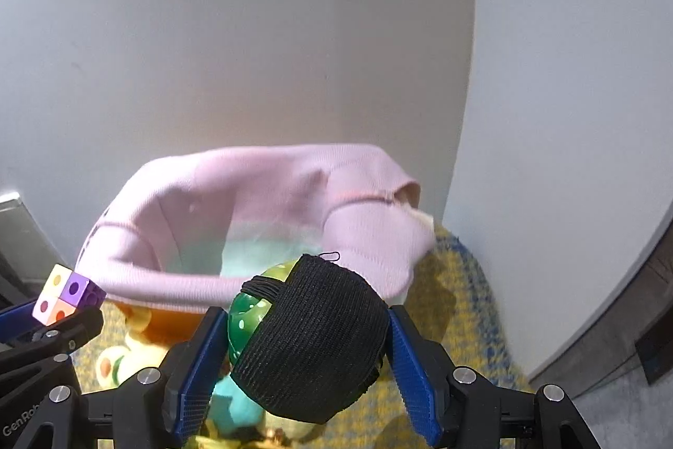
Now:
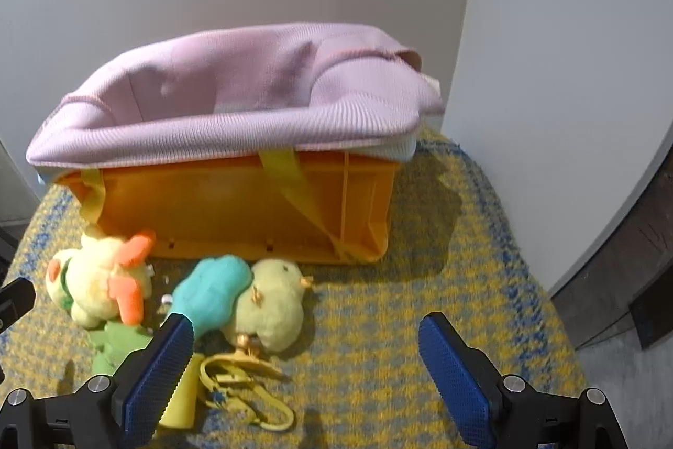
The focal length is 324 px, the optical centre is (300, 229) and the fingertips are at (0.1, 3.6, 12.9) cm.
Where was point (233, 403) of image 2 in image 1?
out of view
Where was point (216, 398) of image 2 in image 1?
out of view
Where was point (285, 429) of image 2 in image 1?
out of view
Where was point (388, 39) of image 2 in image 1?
[391, 164]
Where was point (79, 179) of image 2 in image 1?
[127, 306]
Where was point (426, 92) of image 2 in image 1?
[419, 238]
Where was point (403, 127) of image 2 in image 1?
[394, 293]
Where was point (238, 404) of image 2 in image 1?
out of view
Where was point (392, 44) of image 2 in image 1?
[393, 176]
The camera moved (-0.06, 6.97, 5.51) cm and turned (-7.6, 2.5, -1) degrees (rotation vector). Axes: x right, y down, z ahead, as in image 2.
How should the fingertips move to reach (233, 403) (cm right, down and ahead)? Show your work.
Match in image 1: out of view, so can't triangulate
Depth ≈ 19.2 cm
Right of the camera ≈ -4.5 cm
Down from the camera ≈ 11.7 cm
Offset = (right, down, depth) - fingertips = (-4.5, 11.7, 19.2) - (0.1, 3.6, 12.9) = (-4.6, 8.1, 6.3) cm
Is that point where the fingertips would close? no
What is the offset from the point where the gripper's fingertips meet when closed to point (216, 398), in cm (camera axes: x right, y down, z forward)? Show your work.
Match in image 1: out of view, so can't triangulate
Depth ≈ 19.7 cm
Right of the camera ≈ -5.8 cm
Down from the camera ≈ 11.7 cm
Offset = (right, down, depth) - fingertips = (-5.8, 11.7, 19.7) - (0.1, 3.6, 12.9) = (-5.9, 8.1, 6.8) cm
Is that point where the fingertips would close? no
